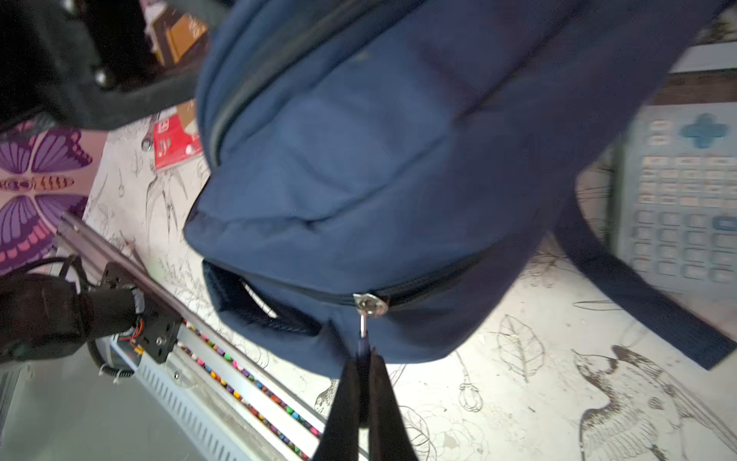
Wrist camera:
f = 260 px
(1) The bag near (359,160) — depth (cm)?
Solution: 6.1 centimetres
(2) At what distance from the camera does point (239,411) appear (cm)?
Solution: 31.9 centimetres
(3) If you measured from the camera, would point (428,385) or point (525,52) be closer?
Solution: point (525,52)
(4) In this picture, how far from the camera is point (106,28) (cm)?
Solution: 9.9 centimetres
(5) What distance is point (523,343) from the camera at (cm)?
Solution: 21.6 centimetres
